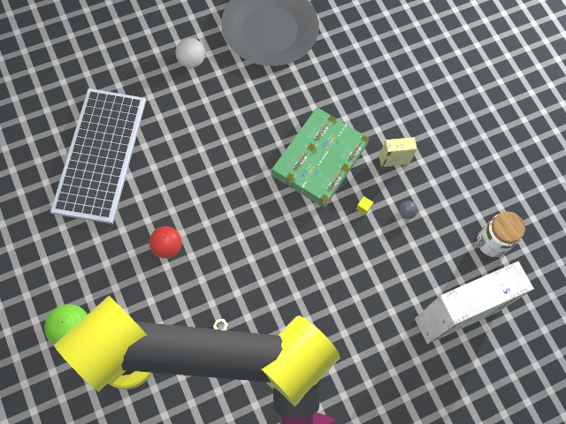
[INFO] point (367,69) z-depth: 5.3 feet.
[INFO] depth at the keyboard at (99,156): 4.9 feet.
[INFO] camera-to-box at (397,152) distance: 4.8 feet.
